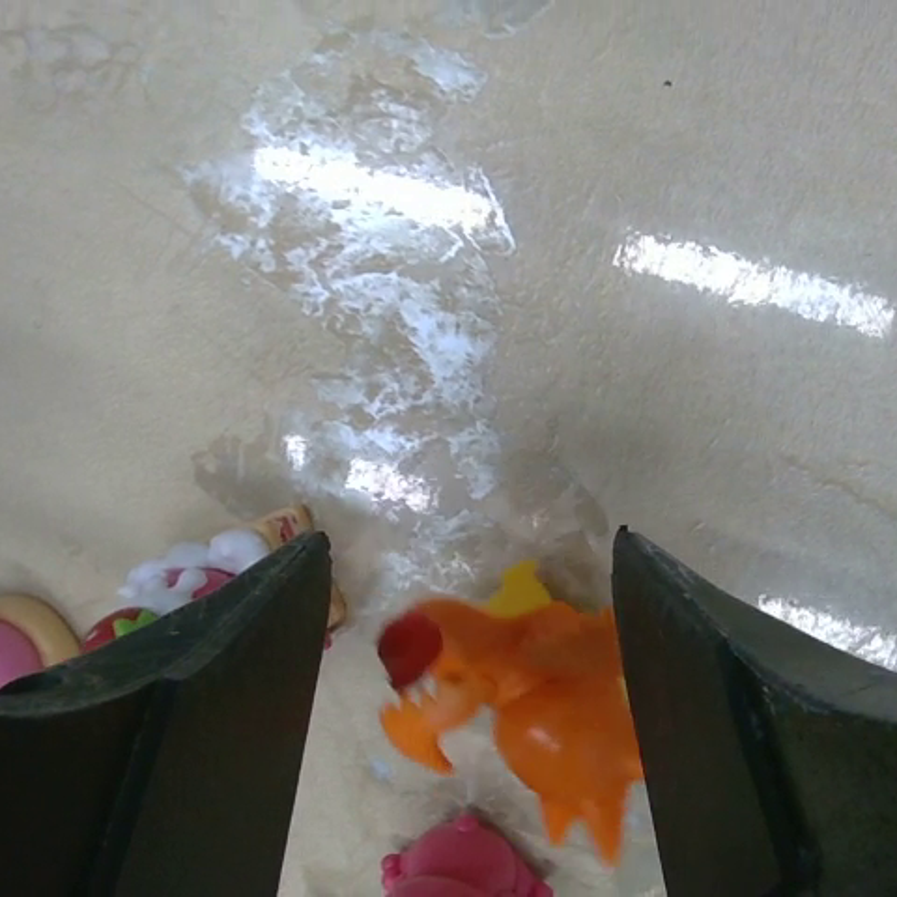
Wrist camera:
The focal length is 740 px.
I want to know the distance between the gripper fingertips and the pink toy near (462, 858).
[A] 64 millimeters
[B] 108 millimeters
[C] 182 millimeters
B

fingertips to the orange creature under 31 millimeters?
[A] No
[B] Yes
A

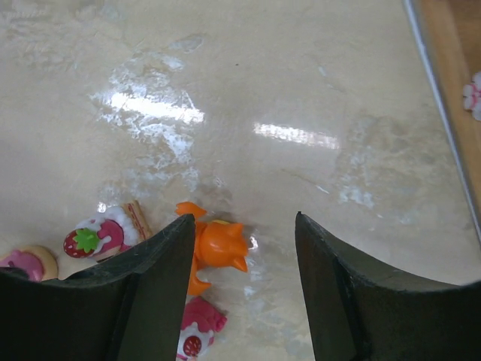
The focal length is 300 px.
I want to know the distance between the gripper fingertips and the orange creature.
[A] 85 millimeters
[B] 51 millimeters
A

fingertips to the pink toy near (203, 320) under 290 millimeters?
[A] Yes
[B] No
A

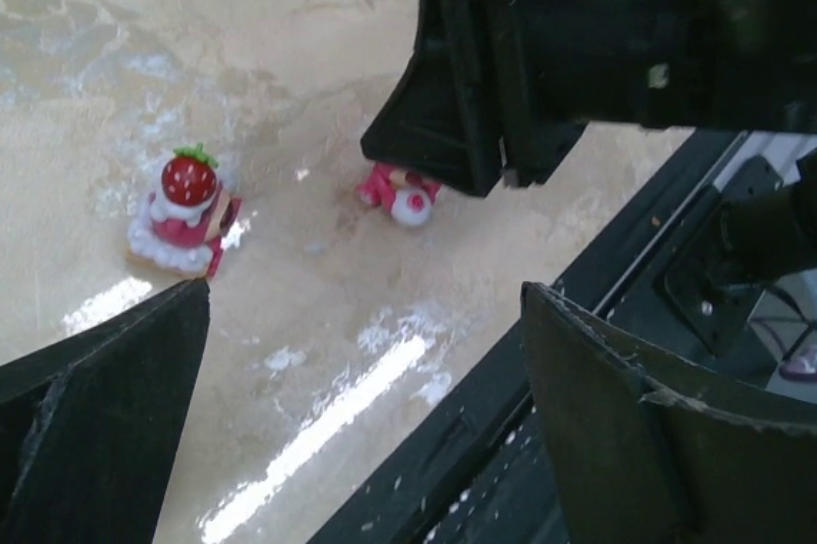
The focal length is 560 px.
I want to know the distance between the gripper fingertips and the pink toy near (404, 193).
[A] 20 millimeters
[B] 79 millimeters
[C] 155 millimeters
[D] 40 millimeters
C

